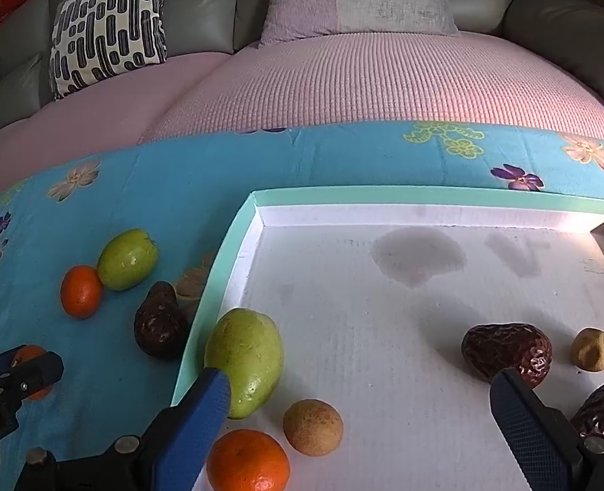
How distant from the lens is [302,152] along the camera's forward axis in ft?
1.06

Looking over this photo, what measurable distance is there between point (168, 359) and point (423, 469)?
154 mm

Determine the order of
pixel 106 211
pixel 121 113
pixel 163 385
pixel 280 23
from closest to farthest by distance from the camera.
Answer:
1. pixel 163 385
2. pixel 106 211
3. pixel 121 113
4. pixel 280 23

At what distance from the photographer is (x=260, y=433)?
0.14 meters

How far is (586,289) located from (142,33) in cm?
98.2

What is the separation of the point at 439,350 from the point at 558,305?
0.09 metres

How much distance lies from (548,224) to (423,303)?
122mm

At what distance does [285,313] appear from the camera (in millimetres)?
203

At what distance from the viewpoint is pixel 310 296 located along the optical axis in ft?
0.68

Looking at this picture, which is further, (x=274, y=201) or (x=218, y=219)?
(x=218, y=219)

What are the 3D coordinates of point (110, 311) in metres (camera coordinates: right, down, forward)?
(-0.143, 0.044, 0.230)

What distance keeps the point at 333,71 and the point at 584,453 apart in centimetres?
50.8

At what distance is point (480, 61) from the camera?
1.465 feet

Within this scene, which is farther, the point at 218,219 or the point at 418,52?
the point at 418,52

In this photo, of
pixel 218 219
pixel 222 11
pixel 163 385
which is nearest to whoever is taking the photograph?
pixel 163 385

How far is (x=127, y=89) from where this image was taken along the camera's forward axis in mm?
640

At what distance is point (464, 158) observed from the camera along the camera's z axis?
28.6 cm

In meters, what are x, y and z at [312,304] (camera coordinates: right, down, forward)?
(0.006, 0.034, 0.204)

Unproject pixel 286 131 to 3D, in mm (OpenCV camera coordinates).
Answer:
(-19, -121, 362)

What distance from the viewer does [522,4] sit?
23.99 inches

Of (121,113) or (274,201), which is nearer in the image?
(274,201)

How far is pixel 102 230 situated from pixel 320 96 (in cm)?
29.9

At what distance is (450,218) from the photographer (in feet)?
0.75
